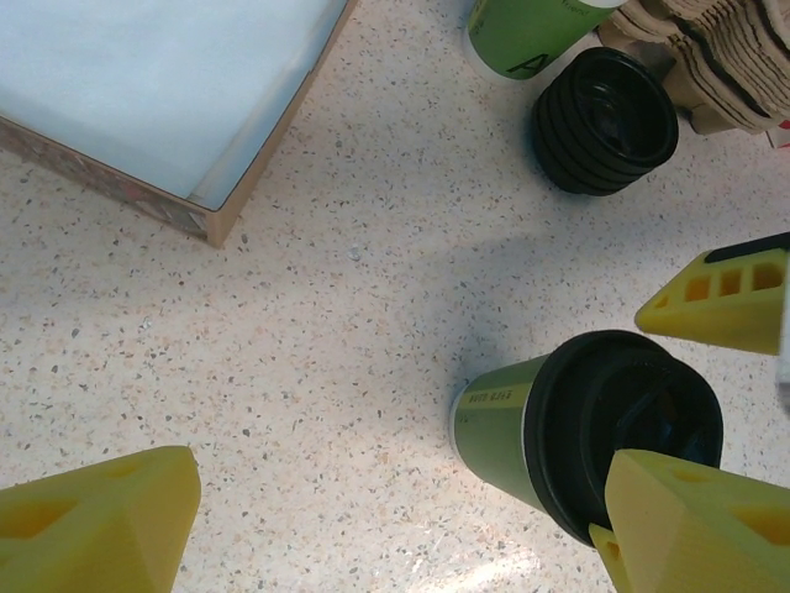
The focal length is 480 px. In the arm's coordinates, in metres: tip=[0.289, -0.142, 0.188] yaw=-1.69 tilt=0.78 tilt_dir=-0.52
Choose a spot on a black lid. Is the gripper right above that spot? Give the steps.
Black lid: pixel (610, 392)
Where the gripper would land: (284, 432)
Gap right in the picture ≈ 0.107 m
Gap up in the picture ≈ 0.019 m
Picture right, in the arm's axes = (cos(yaw), sin(yaw)) = (cos(-1.69), sin(-1.69)) = (-0.119, -0.993)
Picture up, in the arm's axes = (-sin(yaw), cos(yaw)) = (0.993, -0.119)
Move = gap right × picture right + gap up × picture up = 0.107 × (-0.119, -0.993) + 0.019 × (0.993, -0.119) = (0.006, -0.109) m
Target = tip + move = (0.289, -0.142) + (0.006, -0.109) = (0.295, -0.251) m
Distance to move = √(0.006² + (-0.109)²) = 0.109 m
Lined up (within 0.02 m)? 0.109 ≥ 0.02, so no
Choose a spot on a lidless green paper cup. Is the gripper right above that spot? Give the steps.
Lidless green paper cup: pixel (514, 37)
Where the gripper would land: (284, 432)
Gap right in the picture ≈ 0.122 m
Gap up in the picture ≈ 0.241 m
Picture right, in the arm's axes = (cos(yaw), sin(yaw)) = (cos(-1.69), sin(-1.69)) = (-0.119, -0.993)
Picture up, in the arm's axes = (-sin(yaw), cos(yaw)) = (0.993, -0.119)
Move = gap right × picture right + gap up × picture up = 0.122 × (-0.119, -0.993) + 0.241 × (0.993, -0.119) = (0.225, -0.150) m
Target = tip + move = (0.289, -0.142) + (0.225, -0.150) = (0.514, -0.292) m
Distance to move = √(0.225² + (-0.150)²) = 0.270 m
Lined up (within 0.02 m)? 0.270 ≥ 0.02, so no
